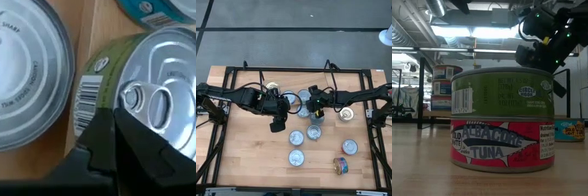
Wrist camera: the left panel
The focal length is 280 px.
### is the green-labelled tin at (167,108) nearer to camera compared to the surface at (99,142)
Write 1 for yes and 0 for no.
0

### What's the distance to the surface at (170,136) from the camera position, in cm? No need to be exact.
Maybe 14 cm.

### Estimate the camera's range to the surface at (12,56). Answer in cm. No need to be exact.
The camera is 14 cm from the surface at (12,56).

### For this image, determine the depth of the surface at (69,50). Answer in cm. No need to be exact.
Looks like 15 cm.

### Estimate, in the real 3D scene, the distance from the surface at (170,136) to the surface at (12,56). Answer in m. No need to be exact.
I'd say 0.09 m.

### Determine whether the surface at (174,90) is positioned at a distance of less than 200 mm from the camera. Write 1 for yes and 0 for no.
1

